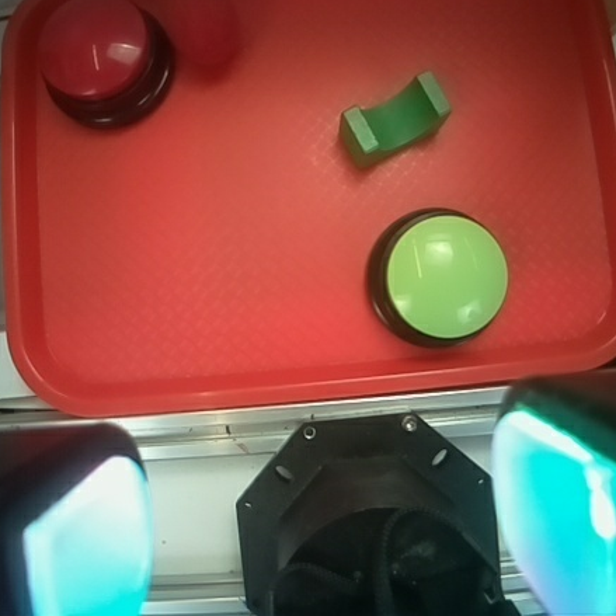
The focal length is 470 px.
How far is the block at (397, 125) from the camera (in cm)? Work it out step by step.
Actual span: about 3.2 cm
Edges: (386, 103), (408, 147)
Span in the image = sqrt((408 - 386)^2 + (147 - 103)^2) = 49 px
Distance = focal length * actual span / span in the image = 470 * 3.2 / 49 = 30.7 cm
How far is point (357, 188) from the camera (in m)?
0.304
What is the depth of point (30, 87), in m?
0.300
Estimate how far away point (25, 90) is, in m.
0.297
